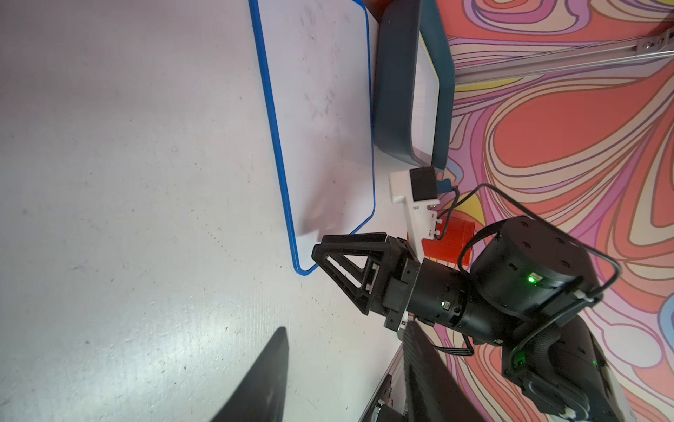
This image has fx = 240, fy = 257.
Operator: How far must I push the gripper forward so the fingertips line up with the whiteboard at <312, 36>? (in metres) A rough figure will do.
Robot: around 0.24 m
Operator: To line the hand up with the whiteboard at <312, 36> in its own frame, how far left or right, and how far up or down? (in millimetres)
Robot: left by 28 mm, then up by 128 mm
